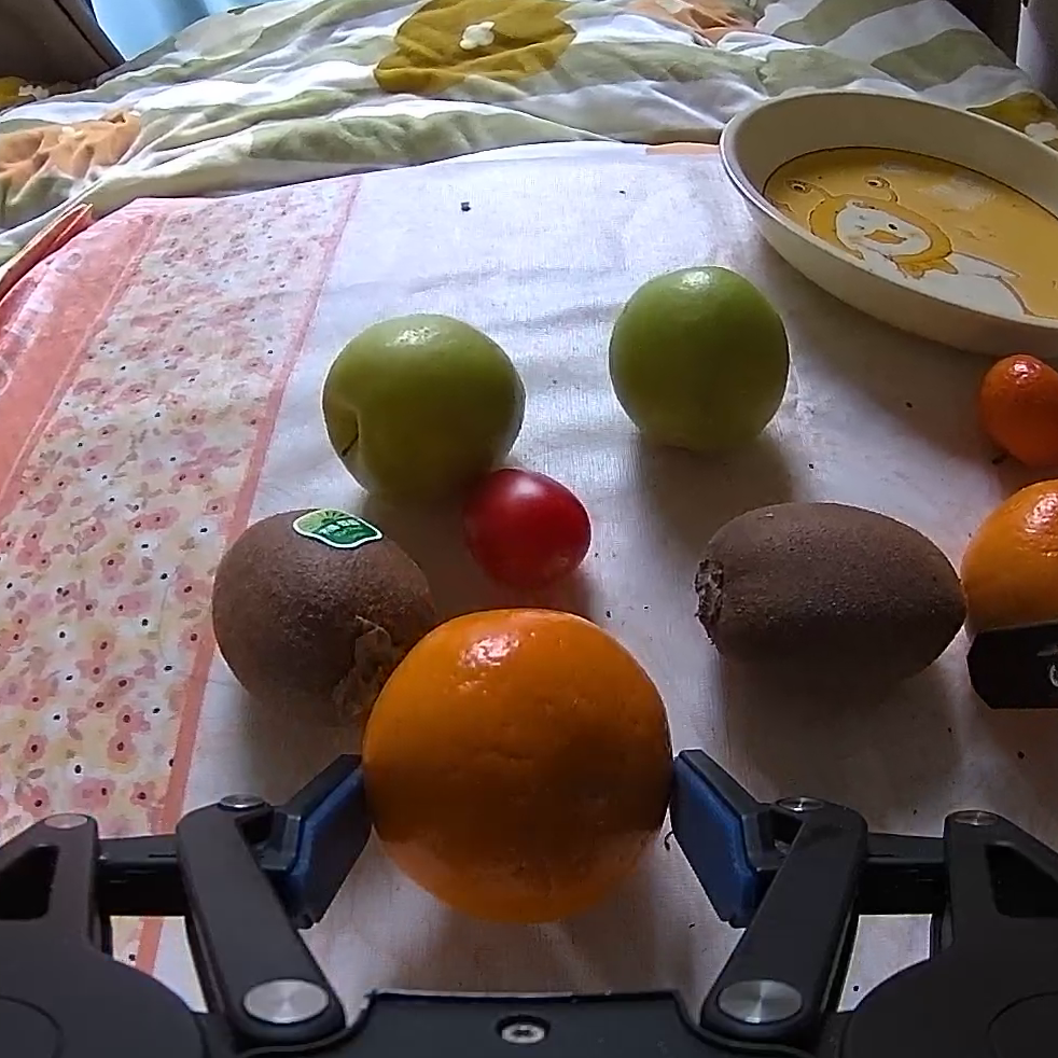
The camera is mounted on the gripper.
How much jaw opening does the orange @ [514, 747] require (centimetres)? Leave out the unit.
5.3

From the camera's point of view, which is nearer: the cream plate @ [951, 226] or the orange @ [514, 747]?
orange

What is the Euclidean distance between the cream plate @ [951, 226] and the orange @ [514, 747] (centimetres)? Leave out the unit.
31.8

